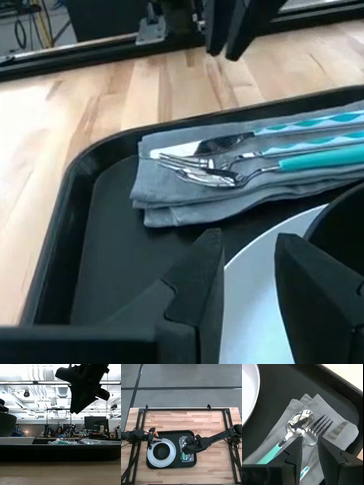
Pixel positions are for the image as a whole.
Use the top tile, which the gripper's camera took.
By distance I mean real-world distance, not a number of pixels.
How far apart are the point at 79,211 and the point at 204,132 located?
13.9cm

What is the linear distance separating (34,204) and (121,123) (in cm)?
15.9

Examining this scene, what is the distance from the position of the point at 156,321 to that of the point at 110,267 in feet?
0.773

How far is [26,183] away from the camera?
416 mm

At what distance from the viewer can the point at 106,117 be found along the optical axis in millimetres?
515

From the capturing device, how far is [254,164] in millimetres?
326

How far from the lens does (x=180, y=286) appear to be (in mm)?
73

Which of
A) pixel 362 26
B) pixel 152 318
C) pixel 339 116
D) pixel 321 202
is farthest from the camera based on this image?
pixel 362 26

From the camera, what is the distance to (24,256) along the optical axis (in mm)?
322

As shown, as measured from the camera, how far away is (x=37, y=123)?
0.541 metres

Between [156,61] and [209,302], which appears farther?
[156,61]

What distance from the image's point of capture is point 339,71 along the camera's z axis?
50.0cm

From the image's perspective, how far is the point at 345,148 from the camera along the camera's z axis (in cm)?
30.9

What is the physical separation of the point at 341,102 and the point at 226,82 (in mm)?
179

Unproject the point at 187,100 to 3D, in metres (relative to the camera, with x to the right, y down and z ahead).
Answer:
(0.008, -0.108, 0.513)

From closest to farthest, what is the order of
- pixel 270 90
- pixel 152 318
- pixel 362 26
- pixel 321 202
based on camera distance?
pixel 152 318
pixel 321 202
pixel 270 90
pixel 362 26

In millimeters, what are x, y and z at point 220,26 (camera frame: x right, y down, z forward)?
(30, -119, 295)

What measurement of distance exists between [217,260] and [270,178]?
0.754 feet

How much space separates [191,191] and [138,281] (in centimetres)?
8.3

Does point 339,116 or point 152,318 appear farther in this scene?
point 339,116

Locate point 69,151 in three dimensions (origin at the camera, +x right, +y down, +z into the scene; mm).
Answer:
(-128, -35, 457)

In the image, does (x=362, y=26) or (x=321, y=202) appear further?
(x=362, y=26)

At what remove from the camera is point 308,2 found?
2.339 feet
